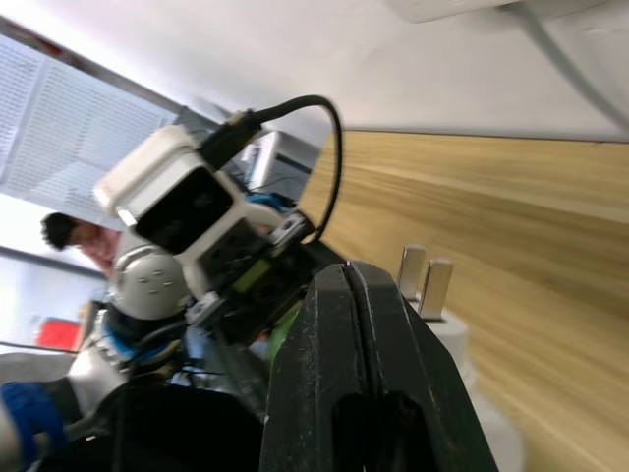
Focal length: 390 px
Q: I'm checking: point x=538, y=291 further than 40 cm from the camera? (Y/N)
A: N
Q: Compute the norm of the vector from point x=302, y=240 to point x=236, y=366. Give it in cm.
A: Straight-line distance, point x=302, y=240 to point x=236, y=366: 6.5 cm.
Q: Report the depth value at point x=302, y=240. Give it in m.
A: Relative to the camera, point x=302, y=240 sits at a depth of 0.190 m.
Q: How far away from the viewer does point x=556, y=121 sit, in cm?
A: Along the camera's viewing axis, point x=556, y=121 is 29.2 cm out.
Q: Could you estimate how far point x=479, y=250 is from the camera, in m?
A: In camera coordinates, point x=479, y=250 has a depth of 0.338 m.
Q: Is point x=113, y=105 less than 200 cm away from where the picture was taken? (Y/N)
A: Y
